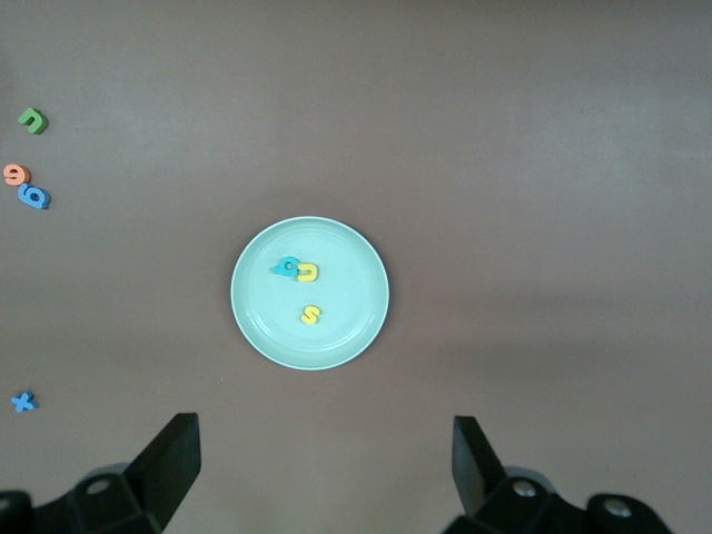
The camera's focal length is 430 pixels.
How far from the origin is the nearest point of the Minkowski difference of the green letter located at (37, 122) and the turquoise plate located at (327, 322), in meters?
0.282 metres
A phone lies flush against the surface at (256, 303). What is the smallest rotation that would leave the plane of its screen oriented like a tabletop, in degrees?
15°
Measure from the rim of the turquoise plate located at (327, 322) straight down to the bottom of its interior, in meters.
0.017 metres
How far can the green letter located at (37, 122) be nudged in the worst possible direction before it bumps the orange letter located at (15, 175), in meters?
0.043 metres
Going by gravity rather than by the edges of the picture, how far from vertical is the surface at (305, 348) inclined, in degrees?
71°
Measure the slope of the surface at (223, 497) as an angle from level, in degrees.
0°
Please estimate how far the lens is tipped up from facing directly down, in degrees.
10°
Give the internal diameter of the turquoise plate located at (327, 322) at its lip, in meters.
0.187 metres
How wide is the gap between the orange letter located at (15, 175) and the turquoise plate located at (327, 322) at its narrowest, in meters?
0.279 metres
